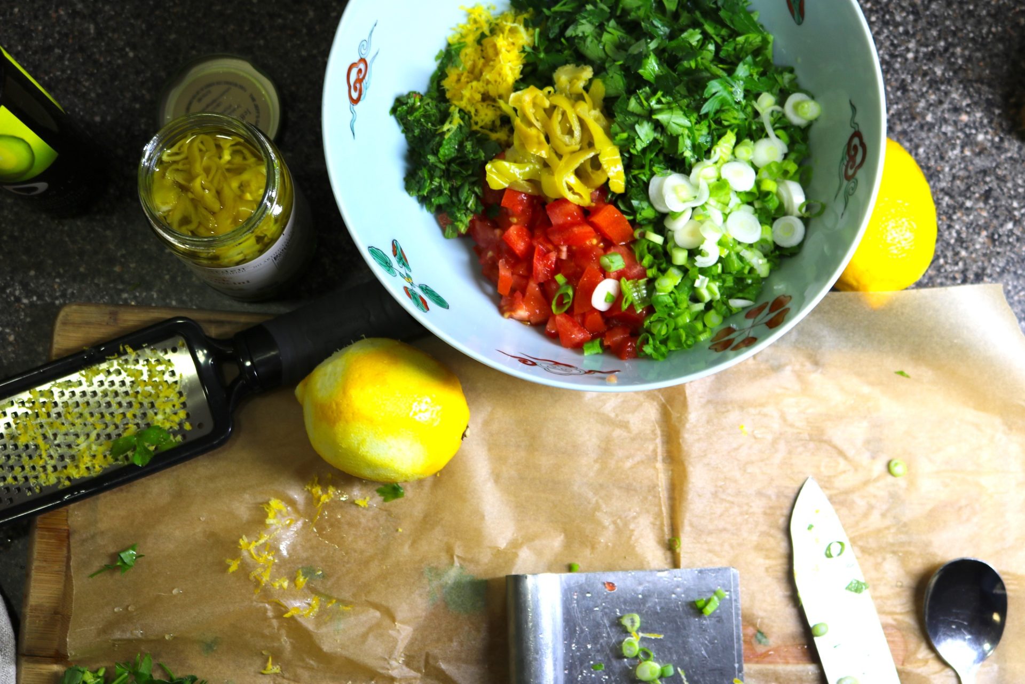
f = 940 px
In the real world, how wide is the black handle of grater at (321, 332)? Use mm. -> 27 mm
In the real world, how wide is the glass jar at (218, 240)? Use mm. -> 67 mm
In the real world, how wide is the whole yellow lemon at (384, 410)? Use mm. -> 64 mm
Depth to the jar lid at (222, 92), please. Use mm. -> 501 mm
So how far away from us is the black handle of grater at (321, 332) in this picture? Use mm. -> 464 mm
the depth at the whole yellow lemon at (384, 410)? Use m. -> 0.430 m
